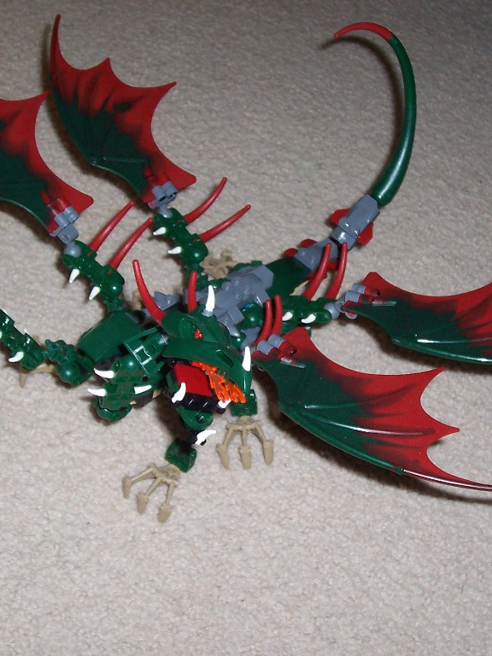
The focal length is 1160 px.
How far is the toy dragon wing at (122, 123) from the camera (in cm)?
71.2
